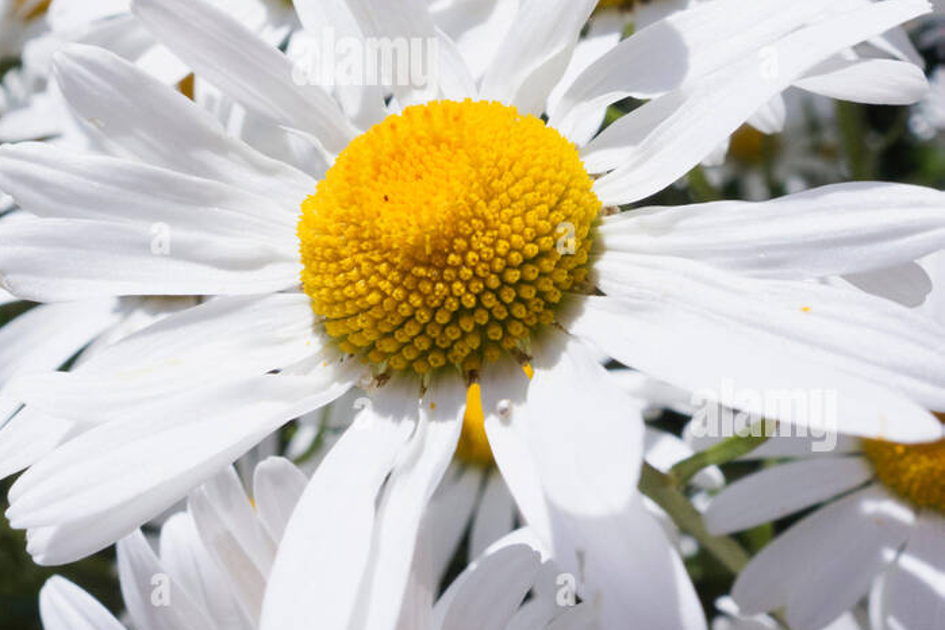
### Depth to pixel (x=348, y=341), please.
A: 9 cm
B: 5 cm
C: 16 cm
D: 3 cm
C: 16 cm

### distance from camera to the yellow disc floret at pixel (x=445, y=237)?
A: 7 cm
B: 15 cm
B: 15 cm

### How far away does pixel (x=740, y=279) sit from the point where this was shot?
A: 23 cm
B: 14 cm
B: 14 cm

